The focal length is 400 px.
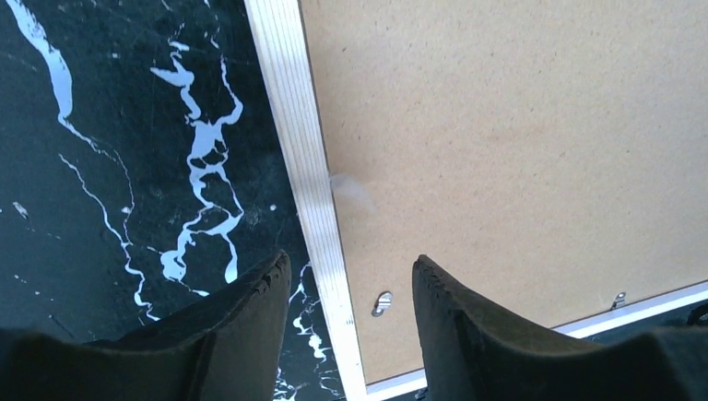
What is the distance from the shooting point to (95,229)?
17.0cm

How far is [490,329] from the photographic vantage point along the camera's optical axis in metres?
0.07

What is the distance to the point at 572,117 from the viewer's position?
18.2 centimetres

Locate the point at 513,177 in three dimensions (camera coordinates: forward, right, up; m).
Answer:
(0.197, 0.079, 0.011)

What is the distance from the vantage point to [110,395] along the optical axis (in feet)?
0.15

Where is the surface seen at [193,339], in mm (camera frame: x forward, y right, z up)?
(67, -27, -24)

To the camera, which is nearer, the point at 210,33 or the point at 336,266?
the point at 210,33

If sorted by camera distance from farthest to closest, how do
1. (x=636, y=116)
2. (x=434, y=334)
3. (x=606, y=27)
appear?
(x=636, y=116) → (x=606, y=27) → (x=434, y=334)

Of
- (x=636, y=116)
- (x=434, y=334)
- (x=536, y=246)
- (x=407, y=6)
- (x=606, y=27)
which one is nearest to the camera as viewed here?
(x=434, y=334)

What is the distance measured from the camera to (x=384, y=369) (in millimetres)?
285

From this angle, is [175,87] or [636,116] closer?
[175,87]

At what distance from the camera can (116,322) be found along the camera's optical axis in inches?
8.13

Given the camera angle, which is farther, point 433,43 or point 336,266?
point 336,266

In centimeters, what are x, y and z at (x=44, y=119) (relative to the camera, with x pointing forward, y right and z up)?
(13.8, -10.8, 2.8)

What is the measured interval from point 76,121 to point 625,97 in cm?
22.9

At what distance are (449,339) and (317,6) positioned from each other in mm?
107

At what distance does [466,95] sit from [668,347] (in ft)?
0.46

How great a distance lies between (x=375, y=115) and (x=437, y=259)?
100 mm

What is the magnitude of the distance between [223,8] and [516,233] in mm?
184

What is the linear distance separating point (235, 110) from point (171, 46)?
3.0 centimetres

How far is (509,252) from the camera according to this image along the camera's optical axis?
0.23m

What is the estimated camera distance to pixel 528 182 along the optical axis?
0.662 feet

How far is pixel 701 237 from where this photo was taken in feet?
0.92
